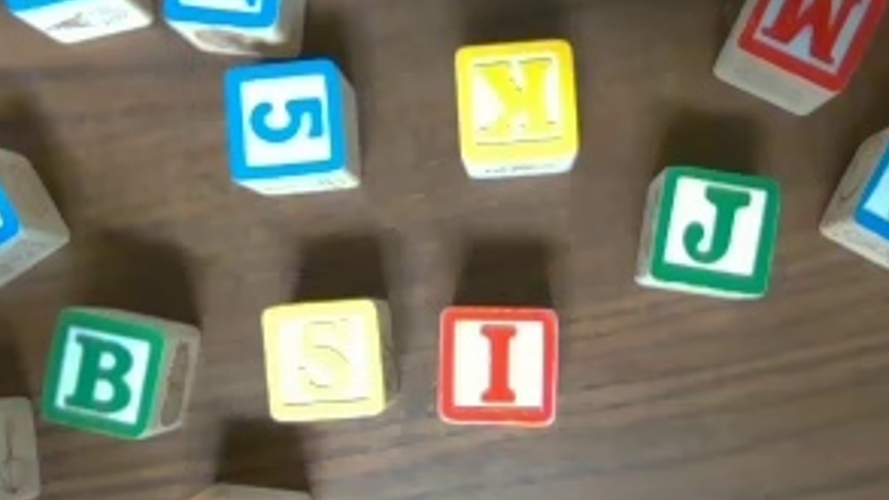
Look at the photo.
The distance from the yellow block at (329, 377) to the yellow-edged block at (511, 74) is 9.1 cm.
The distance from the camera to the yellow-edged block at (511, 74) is 25.3 cm.
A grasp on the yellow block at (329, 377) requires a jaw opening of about 3.0 cm.
